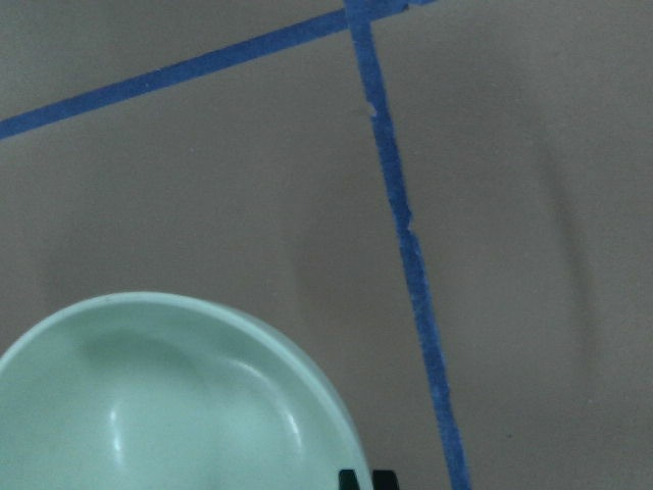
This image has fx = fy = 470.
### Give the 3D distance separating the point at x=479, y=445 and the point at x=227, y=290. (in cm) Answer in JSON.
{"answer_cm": 14.9}

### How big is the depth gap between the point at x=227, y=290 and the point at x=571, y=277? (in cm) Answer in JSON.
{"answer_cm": 3.4}

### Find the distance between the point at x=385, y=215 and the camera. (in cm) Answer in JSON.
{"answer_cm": 22.9}

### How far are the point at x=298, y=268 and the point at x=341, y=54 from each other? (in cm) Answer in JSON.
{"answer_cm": 10.7}

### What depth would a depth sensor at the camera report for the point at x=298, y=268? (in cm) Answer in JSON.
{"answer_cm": 24.1}

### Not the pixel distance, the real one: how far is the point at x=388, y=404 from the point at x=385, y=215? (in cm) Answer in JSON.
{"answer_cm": 9.5}

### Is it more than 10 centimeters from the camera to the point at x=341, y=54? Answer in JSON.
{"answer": true}

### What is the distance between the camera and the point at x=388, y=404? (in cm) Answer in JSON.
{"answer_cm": 23.8}

